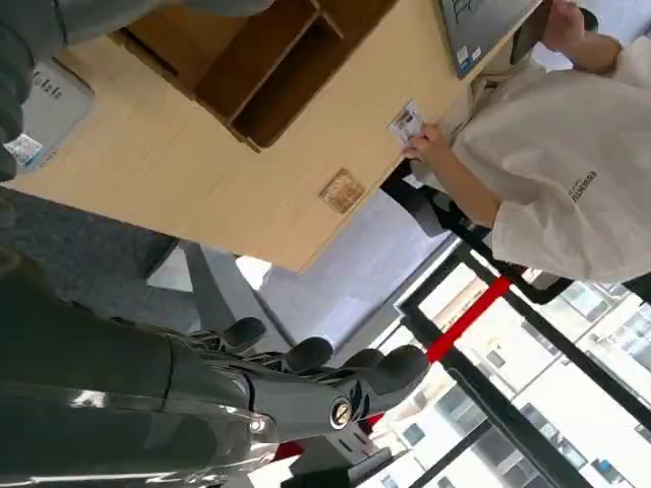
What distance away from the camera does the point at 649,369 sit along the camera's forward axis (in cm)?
290.5

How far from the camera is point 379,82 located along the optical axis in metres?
0.569

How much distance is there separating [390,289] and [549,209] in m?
2.680

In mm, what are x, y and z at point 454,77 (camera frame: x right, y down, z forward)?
(193, -250, 668)

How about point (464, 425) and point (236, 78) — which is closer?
point (236, 78)

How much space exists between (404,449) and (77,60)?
383.0 centimetres

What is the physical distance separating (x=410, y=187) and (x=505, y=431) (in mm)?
2808

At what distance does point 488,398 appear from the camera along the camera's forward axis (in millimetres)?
3310

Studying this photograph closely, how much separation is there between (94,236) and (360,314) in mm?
2477

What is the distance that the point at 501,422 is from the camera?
10.561ft

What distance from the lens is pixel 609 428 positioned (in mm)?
2954

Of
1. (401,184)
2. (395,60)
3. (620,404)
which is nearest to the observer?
(395,60)

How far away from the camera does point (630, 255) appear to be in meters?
0.910

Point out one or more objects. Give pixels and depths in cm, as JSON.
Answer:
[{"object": "card", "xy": [406, 122], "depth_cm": 66.8}]

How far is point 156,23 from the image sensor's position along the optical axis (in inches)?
11.64

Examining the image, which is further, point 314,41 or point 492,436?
point 492,436

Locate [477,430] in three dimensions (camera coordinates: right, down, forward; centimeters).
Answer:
(115.9, 142.7, 337.2)

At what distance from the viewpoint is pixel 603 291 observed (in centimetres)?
316.8
